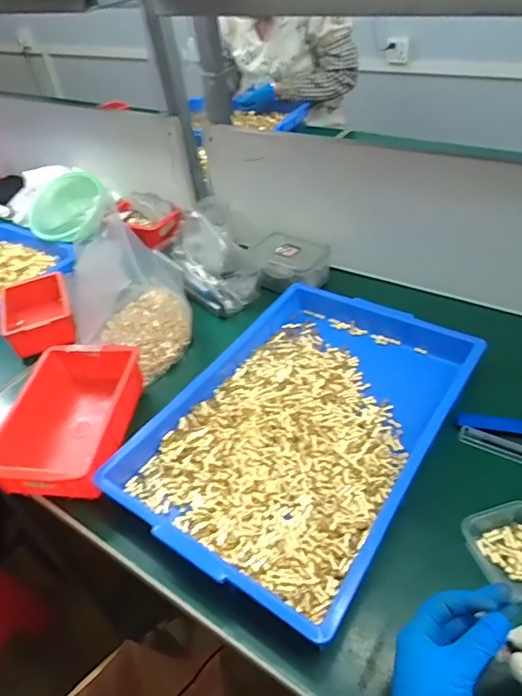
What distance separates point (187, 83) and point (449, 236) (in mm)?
590

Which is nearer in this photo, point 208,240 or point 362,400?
point 362,400

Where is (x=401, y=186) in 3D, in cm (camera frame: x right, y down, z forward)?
(23.8, -27.5, 83.5)

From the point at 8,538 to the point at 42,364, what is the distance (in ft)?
2.430

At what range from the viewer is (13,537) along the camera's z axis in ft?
3.860

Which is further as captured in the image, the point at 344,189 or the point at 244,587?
the point at 344,189

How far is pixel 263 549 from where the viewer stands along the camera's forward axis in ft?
1.600

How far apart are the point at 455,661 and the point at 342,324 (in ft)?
1.577

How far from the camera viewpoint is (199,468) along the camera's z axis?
1.847 ft

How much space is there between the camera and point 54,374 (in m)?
0.665

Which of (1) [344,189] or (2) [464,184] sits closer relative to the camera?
(2) [464,184]

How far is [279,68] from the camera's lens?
1.475 m

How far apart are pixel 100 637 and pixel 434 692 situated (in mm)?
996

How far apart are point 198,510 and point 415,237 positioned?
25.87 inches

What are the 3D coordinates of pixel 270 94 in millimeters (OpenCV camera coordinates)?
(28, -777, 1496)

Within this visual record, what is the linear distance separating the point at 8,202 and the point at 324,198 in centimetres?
72.5

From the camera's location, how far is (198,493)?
54.2 centimetres

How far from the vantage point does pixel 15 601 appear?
43.21 inches

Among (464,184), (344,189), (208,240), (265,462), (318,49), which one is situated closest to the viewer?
(265,462)

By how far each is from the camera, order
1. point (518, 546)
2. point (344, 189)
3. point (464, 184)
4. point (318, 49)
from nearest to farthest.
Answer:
point (518, 546), point (464, 184), point (344, 189), point (318, 49)

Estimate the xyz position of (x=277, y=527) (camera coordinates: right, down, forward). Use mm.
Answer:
(17, 186, 511)

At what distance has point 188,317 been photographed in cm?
76.2

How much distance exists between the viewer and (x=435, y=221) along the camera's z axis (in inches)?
33.41
